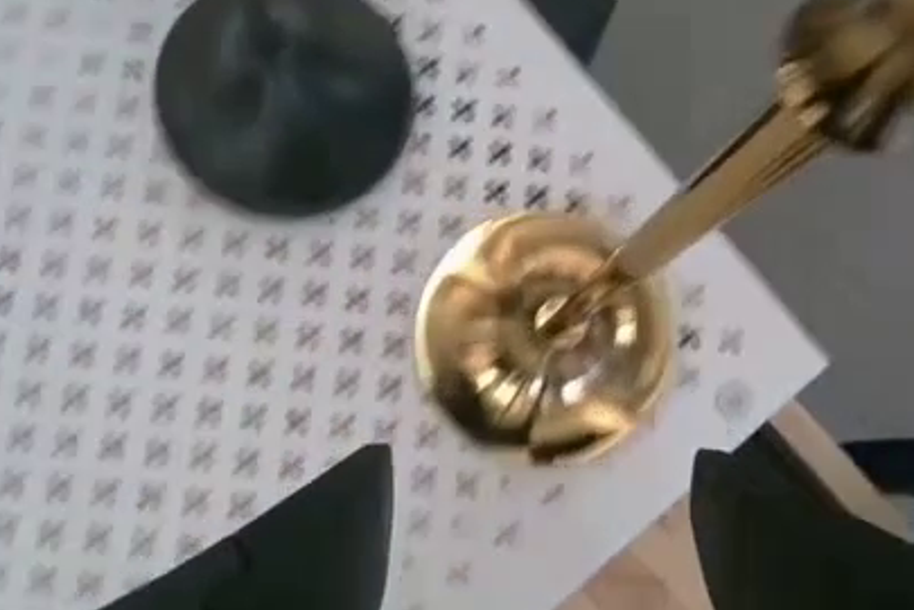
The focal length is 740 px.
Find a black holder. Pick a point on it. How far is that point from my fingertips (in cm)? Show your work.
Where the fingertips would meet: at (547, 473), depth: about 10.9 cm
Black holder: at (285, 80), depth: about 17.6 cm
Ahead = object depth - fingertip depth = 17.6 - 10.9 = 6.7 cm
Right of the fingertips: about -5.6 cm
Down from the fingertips: about -8.3 cm
Straight-line distance = sqrt(ahead^2 + right^2 + down^2) = sqrt(6.7^2 + (-5.6)^2 + (-8.3)^2) = 12.0 cm
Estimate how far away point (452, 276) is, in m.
0.193
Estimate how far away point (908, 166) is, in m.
1.312
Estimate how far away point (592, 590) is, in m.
0.343
